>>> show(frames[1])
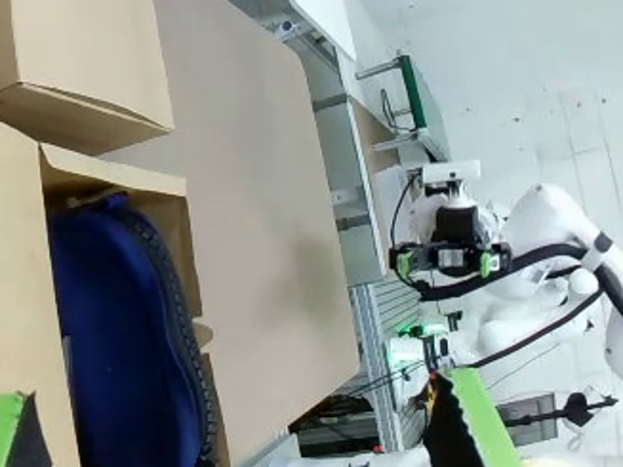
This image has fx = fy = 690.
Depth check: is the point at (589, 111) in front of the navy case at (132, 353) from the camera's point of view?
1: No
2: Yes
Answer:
1
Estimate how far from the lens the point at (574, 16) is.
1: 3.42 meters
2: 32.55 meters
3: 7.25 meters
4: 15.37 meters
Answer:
1
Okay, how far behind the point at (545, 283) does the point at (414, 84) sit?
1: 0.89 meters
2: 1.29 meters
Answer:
2
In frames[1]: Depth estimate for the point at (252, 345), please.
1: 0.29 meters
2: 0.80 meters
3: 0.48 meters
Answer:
2
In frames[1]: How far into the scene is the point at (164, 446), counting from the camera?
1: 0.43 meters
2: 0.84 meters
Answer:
1
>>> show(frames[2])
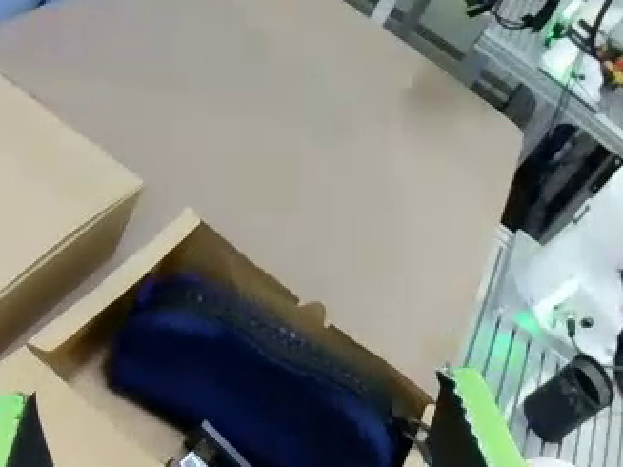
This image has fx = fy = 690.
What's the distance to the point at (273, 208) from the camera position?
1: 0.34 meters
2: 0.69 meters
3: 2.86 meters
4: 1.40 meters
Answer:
2
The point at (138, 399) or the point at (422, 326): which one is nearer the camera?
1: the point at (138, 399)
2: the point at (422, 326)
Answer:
1
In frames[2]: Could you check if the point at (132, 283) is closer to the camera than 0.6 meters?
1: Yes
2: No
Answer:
1
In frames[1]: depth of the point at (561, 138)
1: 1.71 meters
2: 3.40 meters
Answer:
2
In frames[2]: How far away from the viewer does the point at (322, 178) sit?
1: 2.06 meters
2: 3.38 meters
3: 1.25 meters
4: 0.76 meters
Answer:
4
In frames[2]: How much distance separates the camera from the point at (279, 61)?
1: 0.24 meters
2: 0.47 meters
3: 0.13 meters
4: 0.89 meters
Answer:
4
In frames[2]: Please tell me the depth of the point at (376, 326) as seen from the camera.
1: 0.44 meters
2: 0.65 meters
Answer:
2
